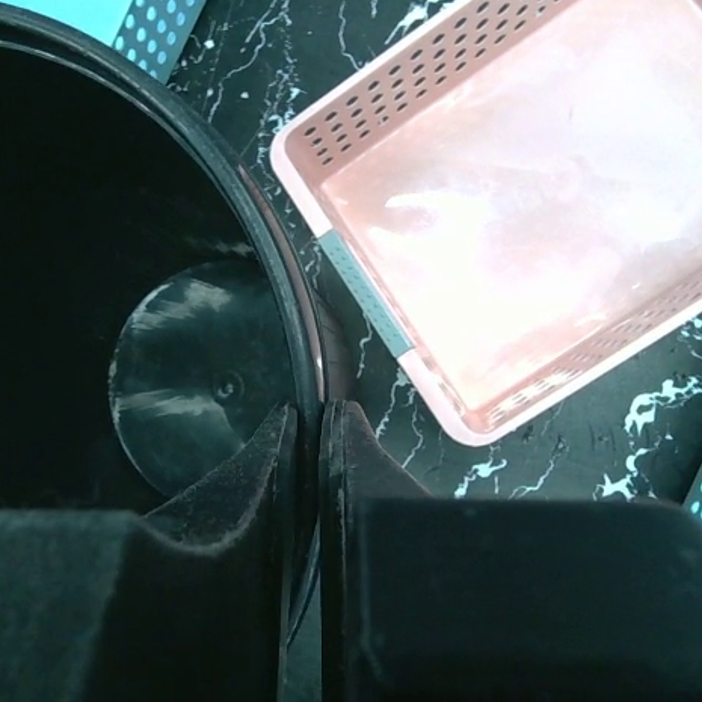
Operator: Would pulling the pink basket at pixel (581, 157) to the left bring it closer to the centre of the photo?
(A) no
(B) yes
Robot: B
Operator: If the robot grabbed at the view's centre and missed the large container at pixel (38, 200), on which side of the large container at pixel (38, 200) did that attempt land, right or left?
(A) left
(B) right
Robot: B
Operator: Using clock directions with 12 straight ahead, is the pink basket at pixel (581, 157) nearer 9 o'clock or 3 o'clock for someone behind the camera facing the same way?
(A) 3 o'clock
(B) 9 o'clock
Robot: A
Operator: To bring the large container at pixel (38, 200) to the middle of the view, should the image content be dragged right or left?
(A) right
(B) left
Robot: A
